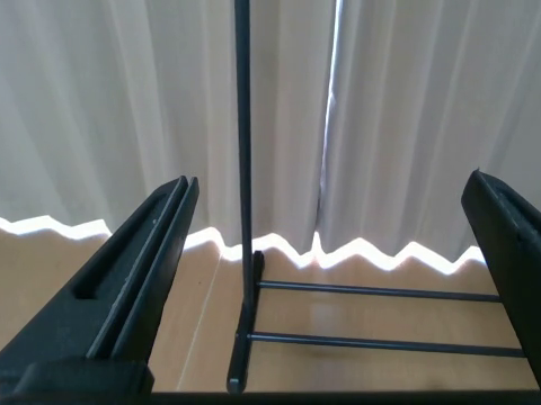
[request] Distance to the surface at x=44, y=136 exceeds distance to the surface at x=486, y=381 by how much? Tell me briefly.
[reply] Depth difference is 23 cm.
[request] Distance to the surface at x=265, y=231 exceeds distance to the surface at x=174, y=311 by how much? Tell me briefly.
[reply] Depth difference is 17 cm.
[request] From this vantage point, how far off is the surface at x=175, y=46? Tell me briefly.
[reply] The surface at x=175, y=46 sits about 82 cm away.
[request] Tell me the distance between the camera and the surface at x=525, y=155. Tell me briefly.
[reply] Somewhere near 84 cm.
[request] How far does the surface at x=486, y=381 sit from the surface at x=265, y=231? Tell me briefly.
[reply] approx 67 cm
